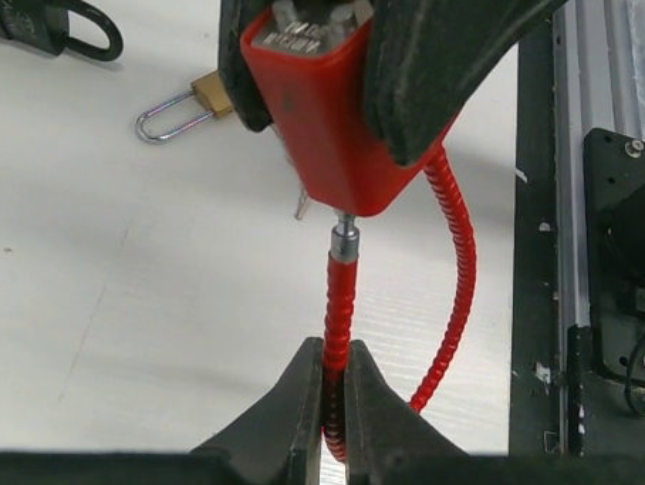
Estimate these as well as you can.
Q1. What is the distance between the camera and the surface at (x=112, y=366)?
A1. Around 28.5 cm

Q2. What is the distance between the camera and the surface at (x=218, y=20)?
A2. Around 41.7 cm

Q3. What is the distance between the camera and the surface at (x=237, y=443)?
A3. Around 7.9 cm

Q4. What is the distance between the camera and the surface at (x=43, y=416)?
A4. Around 26.8 cm

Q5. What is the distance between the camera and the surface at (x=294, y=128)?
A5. Around 7.9 cm

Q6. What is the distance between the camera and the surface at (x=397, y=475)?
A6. Around 3.4 cm

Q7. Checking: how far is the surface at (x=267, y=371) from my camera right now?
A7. Around 29.8 cm

